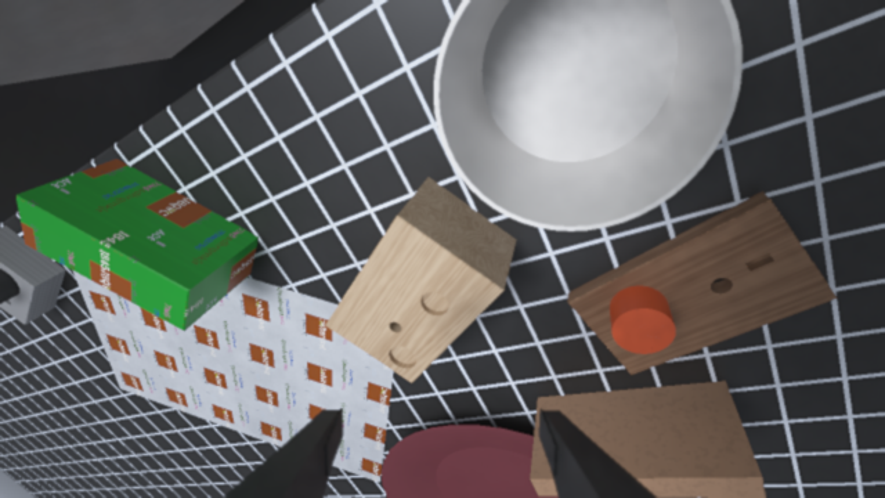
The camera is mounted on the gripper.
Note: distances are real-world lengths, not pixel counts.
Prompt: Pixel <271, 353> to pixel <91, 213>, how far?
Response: 16.4 cm

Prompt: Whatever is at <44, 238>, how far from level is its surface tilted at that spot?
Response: 0°

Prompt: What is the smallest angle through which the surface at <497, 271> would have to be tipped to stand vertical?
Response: 0°

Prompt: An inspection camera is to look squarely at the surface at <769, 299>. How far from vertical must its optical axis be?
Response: 0°

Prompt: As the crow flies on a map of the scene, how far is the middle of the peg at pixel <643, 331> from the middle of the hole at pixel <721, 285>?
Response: 4.1 cm

